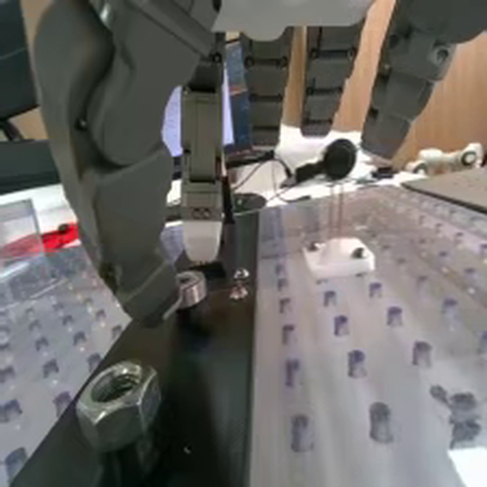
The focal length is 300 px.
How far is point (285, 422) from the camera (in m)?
0.095
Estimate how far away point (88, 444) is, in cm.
9.1
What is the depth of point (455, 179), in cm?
35.7
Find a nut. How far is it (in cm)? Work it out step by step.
Location: (122, 401)
Opposite edges: (104, 373), (136, 437)
Size in pixels = sqrt((136 - 104)^2 + (437 - 373)^2) = 72 px
Actual size ≈ 1.8 cm
Distance = focal length * actual size / size in pixels = 300 * 1.8 / 72 = 7.5 cm
